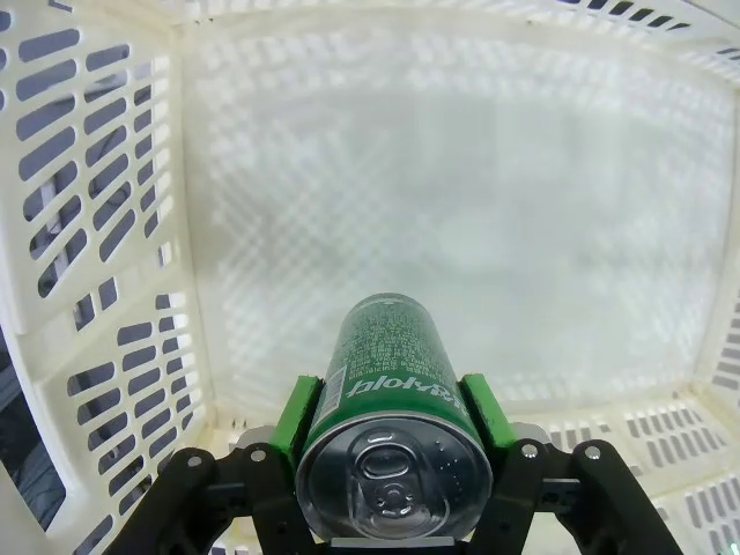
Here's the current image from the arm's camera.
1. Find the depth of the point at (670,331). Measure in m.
0.241
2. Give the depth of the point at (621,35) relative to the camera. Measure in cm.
16.0
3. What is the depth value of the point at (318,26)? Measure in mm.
176
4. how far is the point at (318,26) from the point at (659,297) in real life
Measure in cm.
26.1
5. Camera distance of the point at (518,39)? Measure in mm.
180
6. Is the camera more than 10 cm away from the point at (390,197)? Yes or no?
Yes
